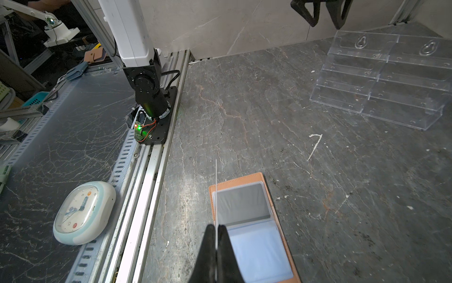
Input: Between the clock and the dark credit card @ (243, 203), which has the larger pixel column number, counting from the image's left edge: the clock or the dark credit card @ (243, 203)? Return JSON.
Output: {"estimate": "the dark credit card"}
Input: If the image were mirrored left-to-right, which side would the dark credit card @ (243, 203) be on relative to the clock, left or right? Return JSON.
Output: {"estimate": "left"}
